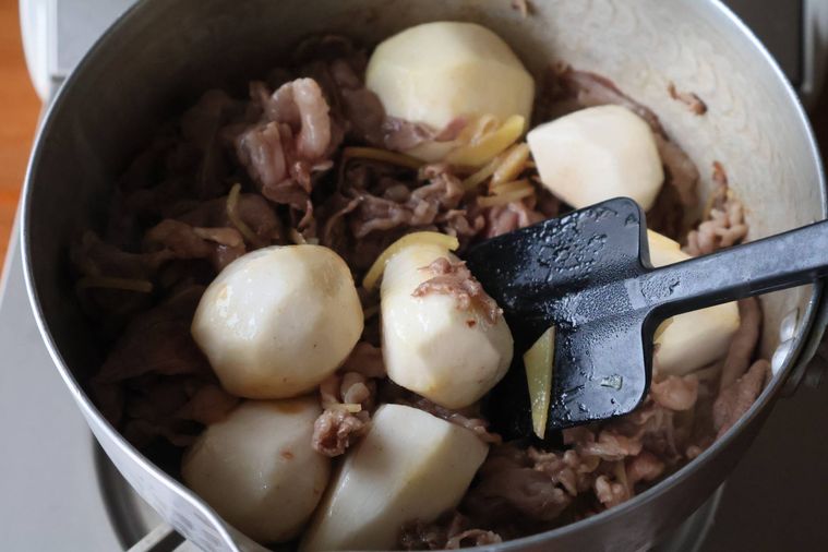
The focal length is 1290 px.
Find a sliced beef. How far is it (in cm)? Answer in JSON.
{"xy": [458, 288], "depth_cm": 37.7}
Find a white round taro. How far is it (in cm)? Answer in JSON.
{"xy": [279, 320], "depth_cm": 36.7}
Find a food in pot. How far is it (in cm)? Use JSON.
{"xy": [440, 327], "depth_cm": 37.0}
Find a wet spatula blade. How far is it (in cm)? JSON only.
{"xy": [576, 306], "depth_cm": 38.7}
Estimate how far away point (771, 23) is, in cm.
46.4
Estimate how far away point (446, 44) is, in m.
0.43
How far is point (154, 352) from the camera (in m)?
0.38
